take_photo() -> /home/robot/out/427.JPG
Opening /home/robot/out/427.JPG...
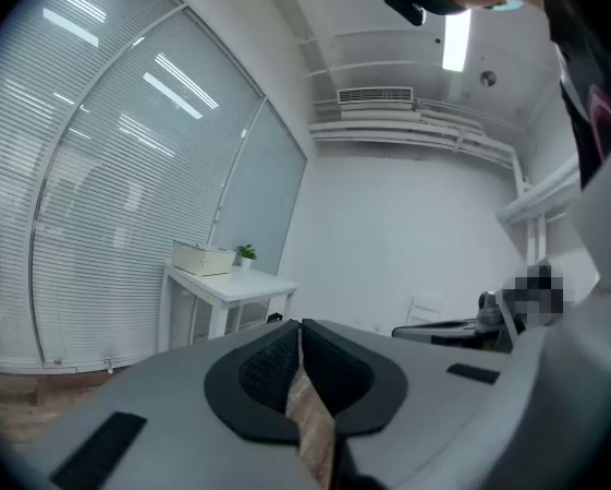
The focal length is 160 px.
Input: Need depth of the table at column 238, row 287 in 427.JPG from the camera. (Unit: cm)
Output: About 74.8 centimeters.
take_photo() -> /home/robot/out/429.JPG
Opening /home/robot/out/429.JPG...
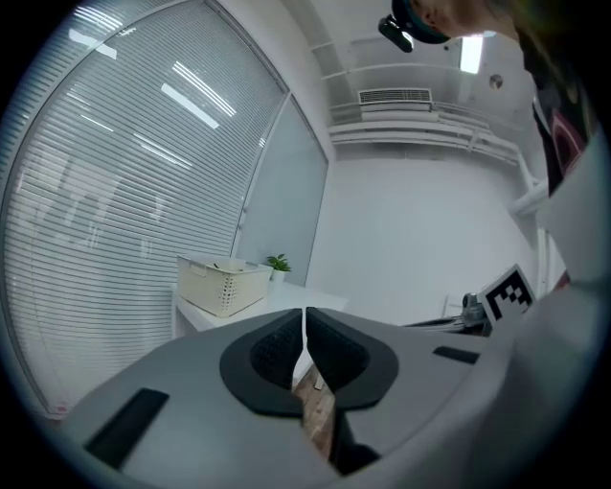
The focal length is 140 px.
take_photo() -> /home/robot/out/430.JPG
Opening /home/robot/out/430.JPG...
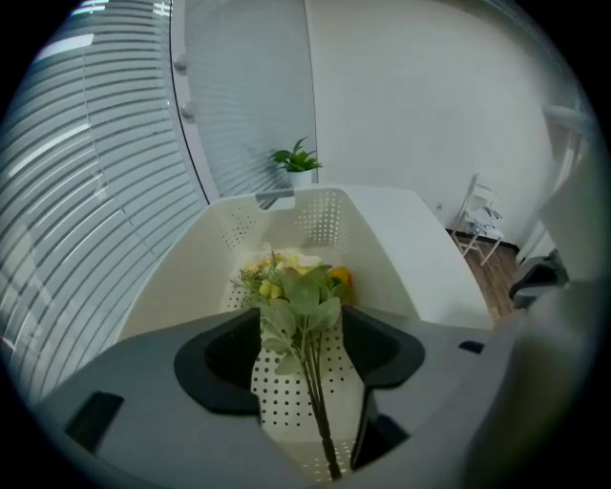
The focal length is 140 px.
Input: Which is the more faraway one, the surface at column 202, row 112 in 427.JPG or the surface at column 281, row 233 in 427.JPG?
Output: The surface at column 281, row 233 in 427.JPG, I'd say.
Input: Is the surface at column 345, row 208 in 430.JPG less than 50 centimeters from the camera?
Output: Yes.
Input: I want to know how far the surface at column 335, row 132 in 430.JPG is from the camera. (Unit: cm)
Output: Depth: 98.2 centimeters.
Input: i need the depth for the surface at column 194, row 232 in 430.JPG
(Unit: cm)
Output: Maybe 18.5 centimeters.
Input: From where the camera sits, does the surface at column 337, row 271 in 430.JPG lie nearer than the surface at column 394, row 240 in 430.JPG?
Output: Yes.
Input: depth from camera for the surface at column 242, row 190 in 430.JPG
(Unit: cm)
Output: About 40.1 centimeters.
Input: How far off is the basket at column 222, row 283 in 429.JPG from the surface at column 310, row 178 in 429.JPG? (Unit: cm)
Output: Around 142.1 centimeters.
